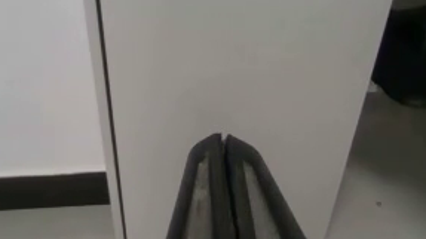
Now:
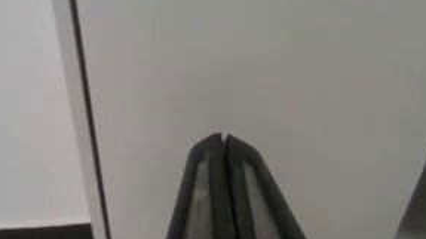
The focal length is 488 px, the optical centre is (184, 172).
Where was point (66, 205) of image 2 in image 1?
[82, 155]
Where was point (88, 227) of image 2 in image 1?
[103, 176]
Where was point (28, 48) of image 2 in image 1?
[50, 8]
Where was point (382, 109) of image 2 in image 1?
[330, 29]
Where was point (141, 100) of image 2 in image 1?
[149, 14]
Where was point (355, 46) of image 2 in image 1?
out of view
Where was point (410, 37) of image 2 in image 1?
out of view
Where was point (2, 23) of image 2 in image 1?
out of view
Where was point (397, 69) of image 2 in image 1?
out of view
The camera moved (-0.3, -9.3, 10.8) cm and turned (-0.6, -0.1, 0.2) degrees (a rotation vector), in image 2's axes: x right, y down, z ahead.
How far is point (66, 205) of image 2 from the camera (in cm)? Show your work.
In image 1: (82, 155)
Lens distortion: small
Without the rotation = (82, 155) rotated by (0.6, 0.1, -0.2) degrees = (83, 150)
Parallax in y = 150 − 205 = -55 px
Pixels from centre = 150 − 172 = -22 px
Depth = (focal length × move down − pixels from centre × move ahead) / parallax = (488 × (-9.3) − (-22) × 10.8) / (-55) = (-4538.4 − (-237.6)) / (-55) = -4300.8 / (-55) = 78.2 cm
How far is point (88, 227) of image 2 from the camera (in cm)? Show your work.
In image 1: (103, 176)
Lens distortion: small
Without the rotation = (103, 176) rotated by (0.6, 0.1, -0.2) degrees = (104, 171)
Parallax in y = 171 − 227 = -56 px
Pixels from centre = 171 − 172 = -1 px
Depth = (focal length × move down − pixels from centre × move ahead) / parallax = (488 × (-9.3) − (-1) × 10.8) / (-56) = (-4538.4 − (-10.8)) / (-56) = -4527.6 / (-56) = 80.9 cm
